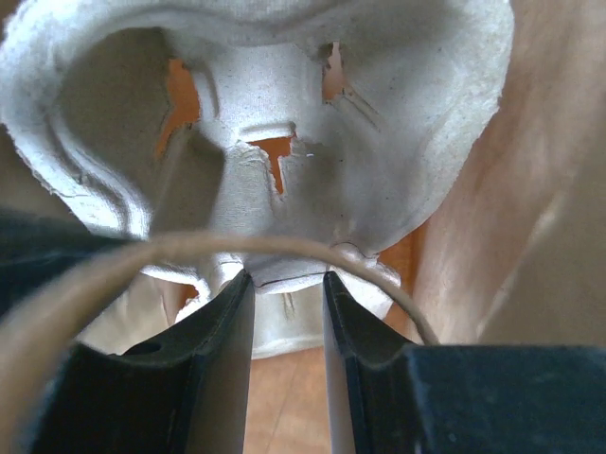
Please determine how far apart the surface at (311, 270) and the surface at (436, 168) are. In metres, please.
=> 0.058 m
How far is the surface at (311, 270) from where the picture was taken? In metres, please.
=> 0.142 m
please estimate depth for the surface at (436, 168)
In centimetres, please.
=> 11.3 cm
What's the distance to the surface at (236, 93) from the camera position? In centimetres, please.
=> 11.1 cm
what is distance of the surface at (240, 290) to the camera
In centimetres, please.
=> 12.0 cm
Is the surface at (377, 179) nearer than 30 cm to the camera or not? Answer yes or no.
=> Yes
